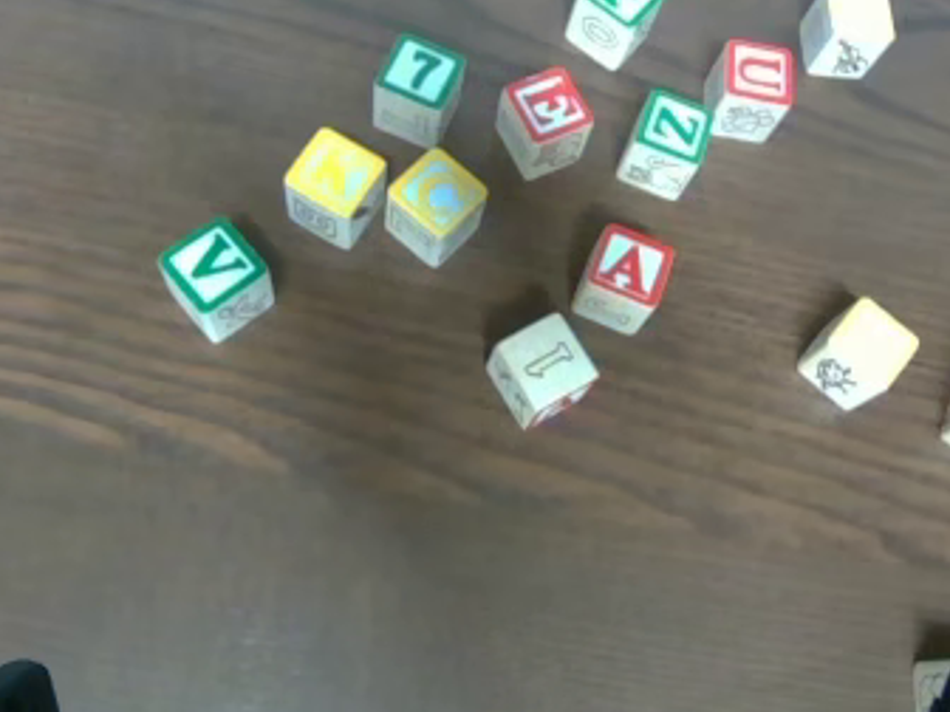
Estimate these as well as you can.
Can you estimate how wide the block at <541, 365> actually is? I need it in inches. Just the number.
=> 1.4
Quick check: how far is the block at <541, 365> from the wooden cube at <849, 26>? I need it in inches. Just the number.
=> 8.8
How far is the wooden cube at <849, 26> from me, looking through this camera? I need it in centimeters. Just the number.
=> 41.5
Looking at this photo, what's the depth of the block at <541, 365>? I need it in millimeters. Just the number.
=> 345
